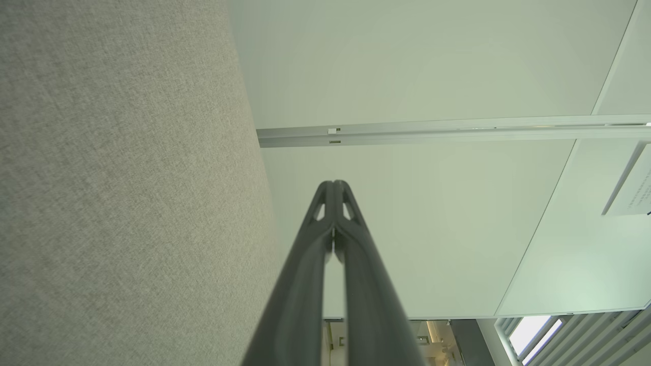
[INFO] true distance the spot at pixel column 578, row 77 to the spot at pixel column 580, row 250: 0.667m.
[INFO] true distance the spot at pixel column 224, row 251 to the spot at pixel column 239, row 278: 0.060m.
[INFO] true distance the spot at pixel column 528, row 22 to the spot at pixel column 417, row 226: 0.633m.
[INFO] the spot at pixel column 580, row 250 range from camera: 0.846m.
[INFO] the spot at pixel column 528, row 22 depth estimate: 0.498m.
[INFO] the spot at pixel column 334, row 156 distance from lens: 0.749m.
